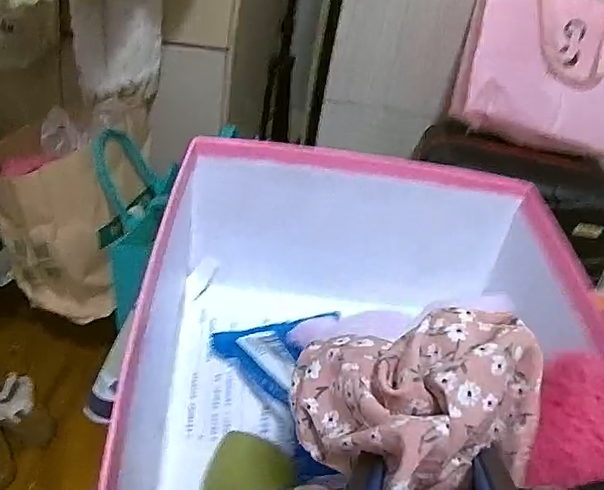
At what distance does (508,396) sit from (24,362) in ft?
3.835

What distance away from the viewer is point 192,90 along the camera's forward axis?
119.7cm

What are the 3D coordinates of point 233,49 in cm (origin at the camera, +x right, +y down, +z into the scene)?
(-14.0, -37.3, 114.3)

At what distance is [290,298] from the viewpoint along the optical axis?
0.393 m

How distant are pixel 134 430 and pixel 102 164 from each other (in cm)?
81.1

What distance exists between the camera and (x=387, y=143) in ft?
3.628

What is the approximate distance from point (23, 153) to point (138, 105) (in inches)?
10.08

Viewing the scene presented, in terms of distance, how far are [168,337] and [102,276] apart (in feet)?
2.514

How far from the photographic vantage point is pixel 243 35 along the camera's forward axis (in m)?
1.147

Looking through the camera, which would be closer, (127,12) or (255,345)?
(255,345)

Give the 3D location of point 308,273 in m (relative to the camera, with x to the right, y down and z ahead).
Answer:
(0.004, 0.017, 0.385)

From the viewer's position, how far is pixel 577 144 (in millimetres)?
908

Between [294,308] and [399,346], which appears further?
[294,308]

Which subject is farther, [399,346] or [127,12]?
[127,12]

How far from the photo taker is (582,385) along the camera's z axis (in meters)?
0.142

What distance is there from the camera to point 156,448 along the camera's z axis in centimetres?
27.0

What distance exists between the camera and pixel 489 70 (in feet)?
2.912

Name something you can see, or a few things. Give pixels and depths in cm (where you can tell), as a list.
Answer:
- bunched floral cloth [418,388]: 14.0 cm
- pink box [144,338]
